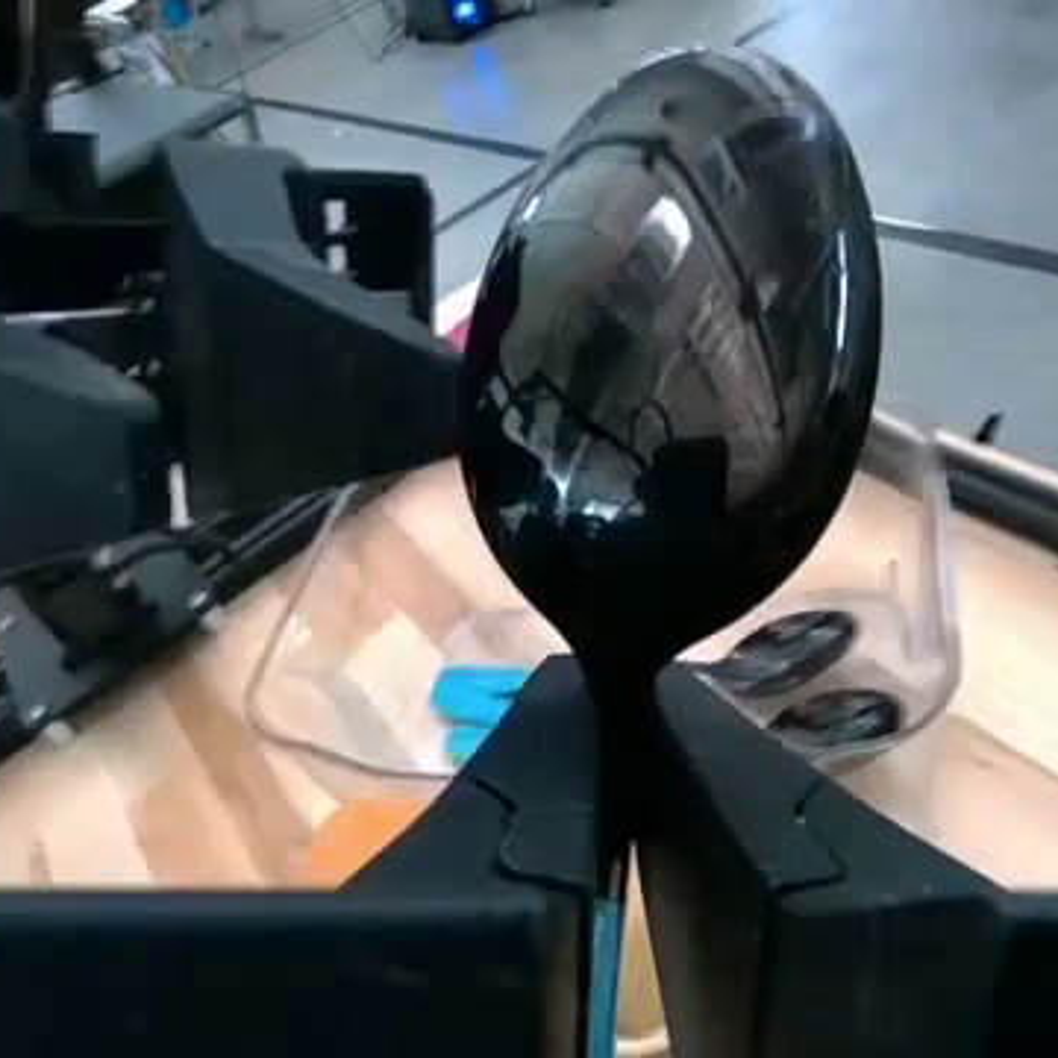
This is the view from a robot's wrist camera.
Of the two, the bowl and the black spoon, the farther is the bowl.
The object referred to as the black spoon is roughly 0.061 m long.
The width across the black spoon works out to 0.039 m.
